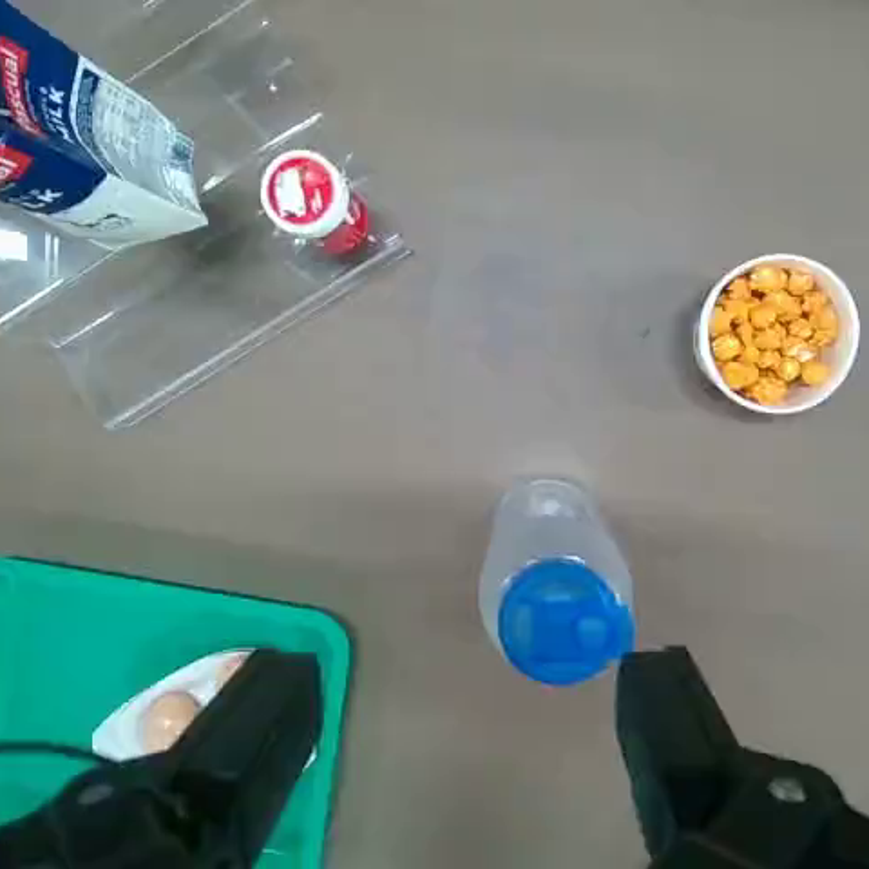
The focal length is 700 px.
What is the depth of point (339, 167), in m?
0.570
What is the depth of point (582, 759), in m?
0.613
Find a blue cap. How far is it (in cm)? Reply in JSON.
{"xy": [562, 623], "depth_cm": 35.0}
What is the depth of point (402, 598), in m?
0.602
